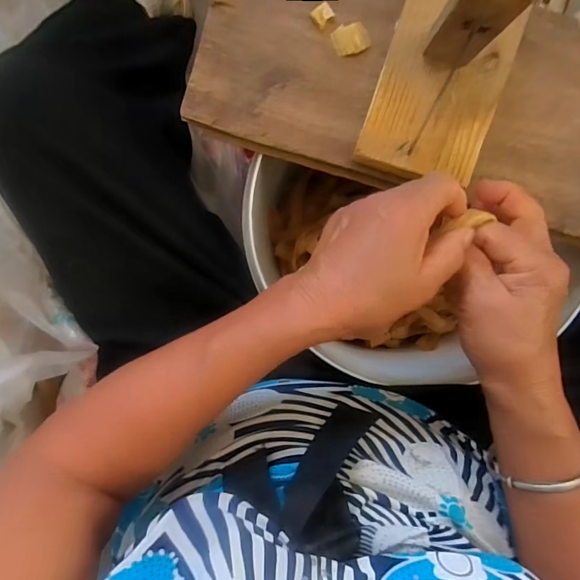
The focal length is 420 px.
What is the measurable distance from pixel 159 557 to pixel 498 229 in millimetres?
268

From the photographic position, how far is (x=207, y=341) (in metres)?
0.252

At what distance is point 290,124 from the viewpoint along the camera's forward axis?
32.9cm

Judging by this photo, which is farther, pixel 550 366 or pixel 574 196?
pixel 574 196

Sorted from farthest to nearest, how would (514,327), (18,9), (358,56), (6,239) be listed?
(18,9), (6,239), (358,56), (514,327)

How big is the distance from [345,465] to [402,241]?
0.146 metres

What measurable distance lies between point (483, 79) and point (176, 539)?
0.355 metres

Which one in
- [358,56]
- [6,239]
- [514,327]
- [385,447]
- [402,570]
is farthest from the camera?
[6,239]

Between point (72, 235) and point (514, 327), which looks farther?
point (72, 235)

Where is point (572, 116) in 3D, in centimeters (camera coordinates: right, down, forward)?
(22.0, -13.5, 32.3)

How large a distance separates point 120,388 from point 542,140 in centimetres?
35.8

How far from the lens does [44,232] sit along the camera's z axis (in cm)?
33.4

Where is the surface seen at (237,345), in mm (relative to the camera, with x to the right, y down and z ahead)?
(-30, 32, 240)

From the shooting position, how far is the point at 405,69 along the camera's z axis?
30.5cm

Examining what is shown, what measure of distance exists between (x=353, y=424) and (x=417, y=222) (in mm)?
145

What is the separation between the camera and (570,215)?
0.331m

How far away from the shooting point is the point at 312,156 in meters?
0.331

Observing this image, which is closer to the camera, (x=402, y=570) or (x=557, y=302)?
(x=402, y=570)

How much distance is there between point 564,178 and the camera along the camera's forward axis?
32.8 centimetres

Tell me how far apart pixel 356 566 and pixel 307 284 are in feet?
0.479

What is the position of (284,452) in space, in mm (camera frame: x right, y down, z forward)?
(-4, 108, 275)

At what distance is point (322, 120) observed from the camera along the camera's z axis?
329mm

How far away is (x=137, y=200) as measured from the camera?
1.071 feet
